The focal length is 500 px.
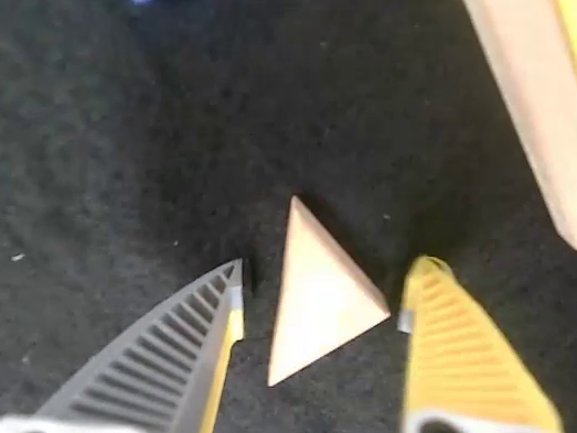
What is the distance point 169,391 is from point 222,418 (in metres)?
0.059

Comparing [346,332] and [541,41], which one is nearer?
[541,41]

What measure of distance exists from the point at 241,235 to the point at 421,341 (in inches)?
1.67

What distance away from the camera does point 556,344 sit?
133mm

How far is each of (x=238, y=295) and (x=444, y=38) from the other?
6.5cm

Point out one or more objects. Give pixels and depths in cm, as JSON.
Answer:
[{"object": "small plain wooden triangle", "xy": [319, 293], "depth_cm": 11.0}]

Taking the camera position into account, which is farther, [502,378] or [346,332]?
[346,332]

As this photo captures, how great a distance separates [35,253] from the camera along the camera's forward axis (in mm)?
108

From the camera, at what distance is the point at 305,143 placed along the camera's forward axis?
10.0 cm

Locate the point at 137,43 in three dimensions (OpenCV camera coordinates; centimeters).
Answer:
(-2.7, -3.1, 8.8)

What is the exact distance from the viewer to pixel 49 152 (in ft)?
0.317

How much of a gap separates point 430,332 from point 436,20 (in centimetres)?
5.8

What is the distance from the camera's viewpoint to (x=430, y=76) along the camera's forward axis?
0.095 m

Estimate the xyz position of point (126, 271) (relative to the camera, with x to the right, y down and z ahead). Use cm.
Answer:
(-3.6, 1.2, 11.2)

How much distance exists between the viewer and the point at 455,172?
0.347 ft

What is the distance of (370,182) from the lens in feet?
0.345

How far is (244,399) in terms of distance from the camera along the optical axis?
0.134 m
